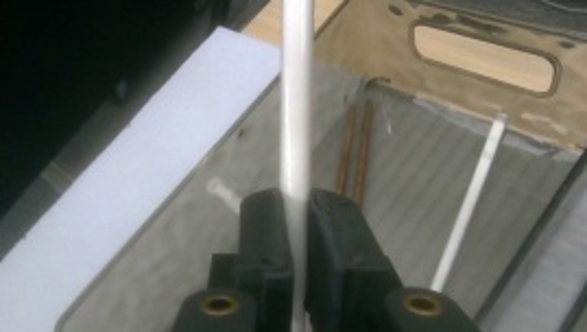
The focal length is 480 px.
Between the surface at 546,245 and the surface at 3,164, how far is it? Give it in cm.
Best guess: 90.4 centimeters.

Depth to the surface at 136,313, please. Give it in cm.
26.0 centimeters or so.

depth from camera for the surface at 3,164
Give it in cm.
It's 85.1 centimeters away.

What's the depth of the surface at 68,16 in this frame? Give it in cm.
Maybe 86.1 centimeters.

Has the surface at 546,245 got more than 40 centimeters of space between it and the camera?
no

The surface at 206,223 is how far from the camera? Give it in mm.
Around 277 millimeters.

